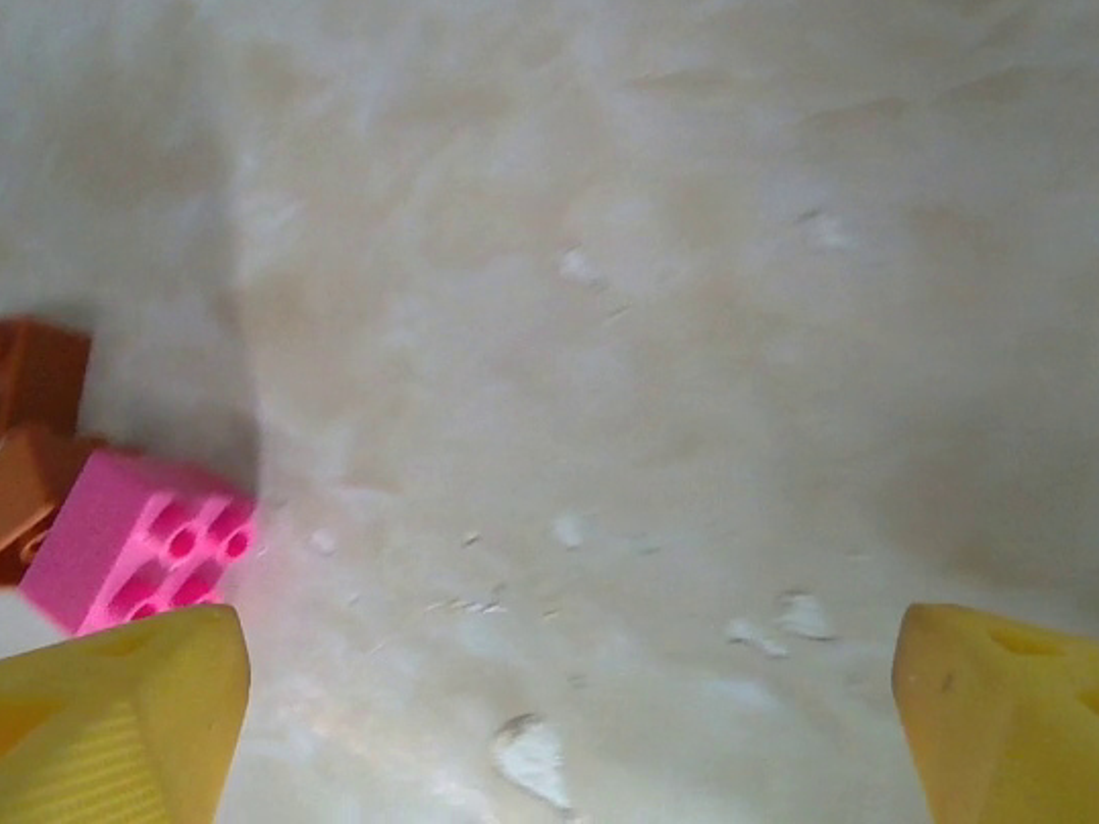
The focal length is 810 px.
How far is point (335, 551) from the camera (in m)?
0.172
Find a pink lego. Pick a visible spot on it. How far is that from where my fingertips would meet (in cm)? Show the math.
Where the fingertips would meet: pixel (572, 646), depth ≈ 9.3 cm
Pink lego: pixel (143, 539), depth ≈ 15.2 cm
Forward = object depth − fingertip depth = 15.2 − 9.3 = 5.9 cm
Right of the fingertips ≈ -8.2 cm
Down from the fingertips ≈ 0.2 cm
Distance = √(forward² + right² + down²) = √(5.9² + (-8.2)² + 0.2²) = 10.1 cm
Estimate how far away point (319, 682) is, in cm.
16.5
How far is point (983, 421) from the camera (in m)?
0.141
